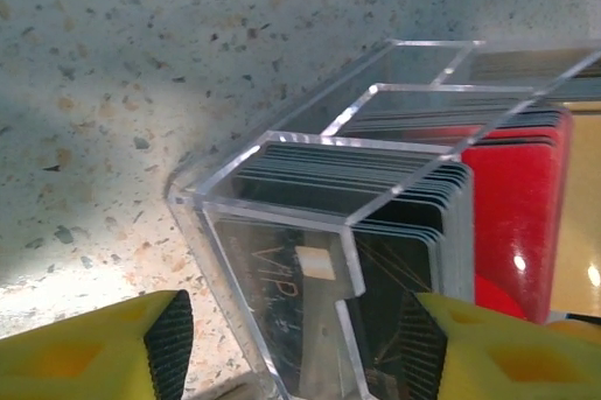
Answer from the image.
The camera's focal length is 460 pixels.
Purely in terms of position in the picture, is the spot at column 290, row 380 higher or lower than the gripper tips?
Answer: Lower.
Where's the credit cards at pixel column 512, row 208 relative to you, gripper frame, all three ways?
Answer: Right 0.058 m, up 0.004 m and forward 0.033 m.
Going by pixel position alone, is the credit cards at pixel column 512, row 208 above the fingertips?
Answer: Yes.
